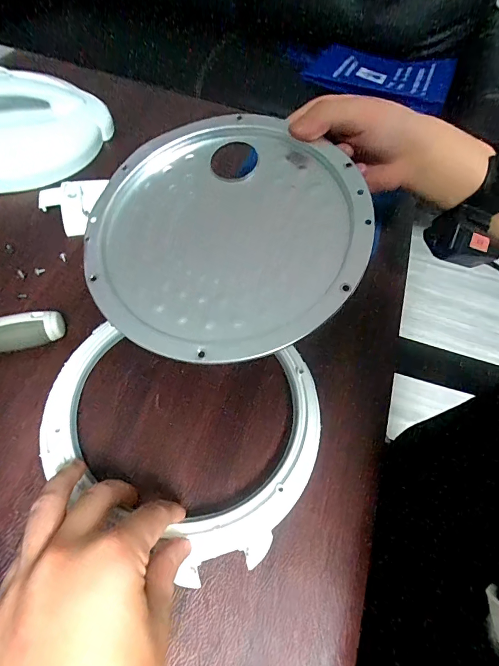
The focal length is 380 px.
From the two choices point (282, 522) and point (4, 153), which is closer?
point (282, 522)

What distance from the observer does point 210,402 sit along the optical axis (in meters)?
0.304

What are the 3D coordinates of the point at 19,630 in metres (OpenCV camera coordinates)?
(-0.089, 0.115, 0.149)

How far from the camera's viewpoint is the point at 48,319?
30.0 cm

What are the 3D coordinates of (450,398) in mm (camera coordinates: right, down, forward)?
(248, 81, 475)

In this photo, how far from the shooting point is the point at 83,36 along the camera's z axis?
0.398 m

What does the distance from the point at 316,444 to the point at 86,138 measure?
0.434 metres

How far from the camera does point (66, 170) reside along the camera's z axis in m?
0.451

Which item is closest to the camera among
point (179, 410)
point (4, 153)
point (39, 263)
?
point (179, 410)

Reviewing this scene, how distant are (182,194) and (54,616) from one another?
241mm

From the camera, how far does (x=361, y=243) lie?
9.15 inches

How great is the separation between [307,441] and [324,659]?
12.8 cm

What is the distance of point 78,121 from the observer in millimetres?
456

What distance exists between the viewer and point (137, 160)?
0.284 m

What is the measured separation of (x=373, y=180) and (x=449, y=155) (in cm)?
6.6

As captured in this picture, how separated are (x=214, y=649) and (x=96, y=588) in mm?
115

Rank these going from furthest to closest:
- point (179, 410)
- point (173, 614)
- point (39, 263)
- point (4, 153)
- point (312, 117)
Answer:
point (4, 153), point (39, 263), point (179, 410), point (312, 117), point (173, 614)

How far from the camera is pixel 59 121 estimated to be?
452 mm

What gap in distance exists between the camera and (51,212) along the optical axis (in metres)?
0.384

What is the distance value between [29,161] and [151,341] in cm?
36.5

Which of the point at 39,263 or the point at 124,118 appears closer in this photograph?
the point at 39,263

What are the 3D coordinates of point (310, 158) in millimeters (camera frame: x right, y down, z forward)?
(41, -119, 260)

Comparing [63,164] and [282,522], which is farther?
[63,164]
